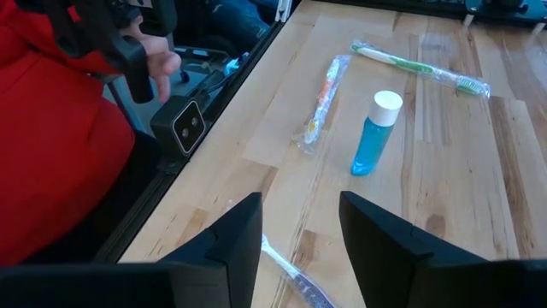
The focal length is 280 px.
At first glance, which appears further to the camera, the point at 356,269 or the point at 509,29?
the point at 509,29

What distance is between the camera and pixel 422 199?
264mm

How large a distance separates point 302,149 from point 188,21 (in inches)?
42.06

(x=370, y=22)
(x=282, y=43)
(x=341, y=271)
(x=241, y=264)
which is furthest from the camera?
(x=370, y=22)

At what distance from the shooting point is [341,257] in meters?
0.230

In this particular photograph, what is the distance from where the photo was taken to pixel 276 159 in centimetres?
29.7

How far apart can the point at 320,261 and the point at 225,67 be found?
1179 mm

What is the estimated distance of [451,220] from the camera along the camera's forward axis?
250mm

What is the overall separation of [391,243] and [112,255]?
0.799 feet

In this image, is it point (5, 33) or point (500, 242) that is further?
point (5, 33)

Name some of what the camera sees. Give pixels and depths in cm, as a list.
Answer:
- wrapped toothbrush [291, 274]: 21.8 cm
- white cap [387, 107]: 21.5 cm

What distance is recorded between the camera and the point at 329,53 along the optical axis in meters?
0.430

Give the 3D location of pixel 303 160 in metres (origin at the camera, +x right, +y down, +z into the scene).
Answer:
(0.025, 0.007, 0.296)

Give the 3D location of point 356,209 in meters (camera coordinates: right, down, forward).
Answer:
(0.024, 0.017, 0.088)

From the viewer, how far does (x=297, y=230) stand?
245 millimetres

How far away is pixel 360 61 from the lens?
1.362ft

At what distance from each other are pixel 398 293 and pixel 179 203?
0.235 m

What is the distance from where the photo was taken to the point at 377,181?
0.277 metres
